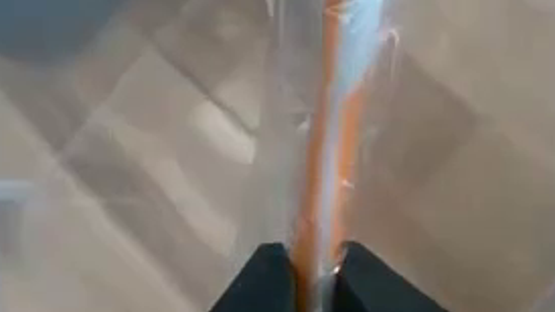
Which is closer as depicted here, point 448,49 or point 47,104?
point 448,49

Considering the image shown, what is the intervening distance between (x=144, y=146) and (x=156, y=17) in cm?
3.6

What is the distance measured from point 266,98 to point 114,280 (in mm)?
65

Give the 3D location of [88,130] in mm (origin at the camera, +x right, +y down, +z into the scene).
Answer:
(-54, -7, 184)

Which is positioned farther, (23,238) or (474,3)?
(23,238)

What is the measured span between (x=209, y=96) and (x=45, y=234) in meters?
0.062

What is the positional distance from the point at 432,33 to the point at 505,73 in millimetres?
20

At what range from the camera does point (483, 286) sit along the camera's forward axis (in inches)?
6.19

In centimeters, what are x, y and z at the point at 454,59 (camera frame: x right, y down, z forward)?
(4.3, -2.4, 16.2)

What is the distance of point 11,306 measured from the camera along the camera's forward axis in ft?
0.613

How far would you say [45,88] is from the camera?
18.8cm

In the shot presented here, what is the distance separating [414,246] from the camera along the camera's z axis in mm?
161

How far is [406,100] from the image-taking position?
16.4 centimetres

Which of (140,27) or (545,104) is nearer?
(545,104)

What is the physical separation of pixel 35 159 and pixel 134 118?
3.3cm

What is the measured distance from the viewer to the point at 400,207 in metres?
0.163

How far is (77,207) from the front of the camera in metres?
0.184

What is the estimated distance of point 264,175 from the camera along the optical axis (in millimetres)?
171

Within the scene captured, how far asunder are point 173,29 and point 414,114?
0.069 meters

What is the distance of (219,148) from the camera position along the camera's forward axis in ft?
0.573

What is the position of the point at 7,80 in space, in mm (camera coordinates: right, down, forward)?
(-80, -23, 191)
